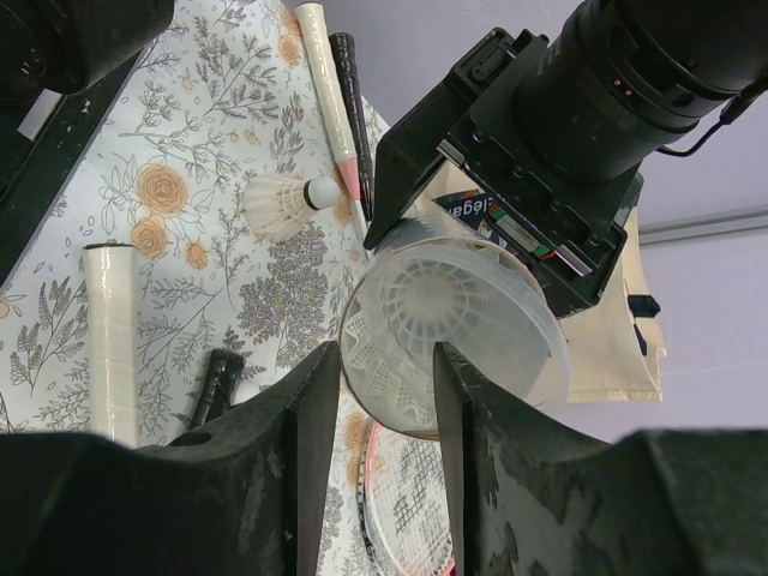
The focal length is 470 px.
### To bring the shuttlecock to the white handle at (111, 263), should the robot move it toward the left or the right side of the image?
left

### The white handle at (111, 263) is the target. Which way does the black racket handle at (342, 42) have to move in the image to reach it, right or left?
left

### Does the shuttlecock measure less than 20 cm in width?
yes

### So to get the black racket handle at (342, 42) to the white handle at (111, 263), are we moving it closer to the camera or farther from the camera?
closer

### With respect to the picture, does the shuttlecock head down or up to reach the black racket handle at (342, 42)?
up

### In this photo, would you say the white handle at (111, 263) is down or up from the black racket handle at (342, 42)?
down

